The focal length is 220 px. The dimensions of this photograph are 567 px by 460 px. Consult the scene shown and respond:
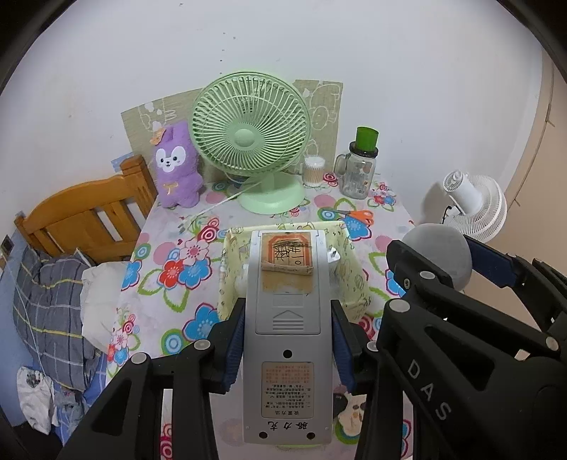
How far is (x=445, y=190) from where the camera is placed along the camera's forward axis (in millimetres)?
582

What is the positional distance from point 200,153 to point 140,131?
0.906 feet

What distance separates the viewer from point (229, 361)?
7.3cm

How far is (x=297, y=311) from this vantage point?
0.336ft

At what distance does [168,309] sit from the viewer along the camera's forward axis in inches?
13.85

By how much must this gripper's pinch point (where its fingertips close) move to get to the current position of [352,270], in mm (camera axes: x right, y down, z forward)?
(98, -1, 177)

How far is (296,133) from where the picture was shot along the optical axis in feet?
1.11

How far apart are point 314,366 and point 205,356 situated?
1.96 inches

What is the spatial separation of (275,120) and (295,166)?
314 millimetres

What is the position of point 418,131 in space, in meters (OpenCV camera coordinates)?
(0.432, -0.379, 0.541)

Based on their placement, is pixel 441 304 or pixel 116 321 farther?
pixel 116 321

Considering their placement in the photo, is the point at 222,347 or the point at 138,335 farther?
the point at 138,335

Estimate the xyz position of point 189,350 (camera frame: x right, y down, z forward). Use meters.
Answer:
(-0.037, 0.039, 0.070)

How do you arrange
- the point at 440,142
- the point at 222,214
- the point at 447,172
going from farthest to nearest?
the point at 447,172 > the point at 440,142 > the point at 222,214

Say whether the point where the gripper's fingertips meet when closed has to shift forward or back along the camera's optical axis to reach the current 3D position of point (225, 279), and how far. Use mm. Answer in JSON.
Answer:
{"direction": "forward", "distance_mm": 159}

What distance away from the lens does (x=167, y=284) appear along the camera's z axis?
38.5 cm

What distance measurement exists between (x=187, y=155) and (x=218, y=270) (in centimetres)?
29.7

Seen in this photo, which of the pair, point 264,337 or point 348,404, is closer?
point 264,337

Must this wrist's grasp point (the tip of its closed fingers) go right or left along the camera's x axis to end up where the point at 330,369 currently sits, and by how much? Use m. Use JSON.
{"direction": "right", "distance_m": 0.021}

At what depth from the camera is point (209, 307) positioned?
35.8cm

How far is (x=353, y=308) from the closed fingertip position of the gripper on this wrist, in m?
0.16

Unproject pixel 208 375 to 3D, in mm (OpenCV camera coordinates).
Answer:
(-27, 45, 63)

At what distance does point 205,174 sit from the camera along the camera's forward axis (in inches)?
23.23

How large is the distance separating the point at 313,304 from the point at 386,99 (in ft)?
2.08

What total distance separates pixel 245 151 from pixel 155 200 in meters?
0.41

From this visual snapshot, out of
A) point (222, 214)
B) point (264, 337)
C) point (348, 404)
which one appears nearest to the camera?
point (264, 337)

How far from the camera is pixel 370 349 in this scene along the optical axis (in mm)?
69
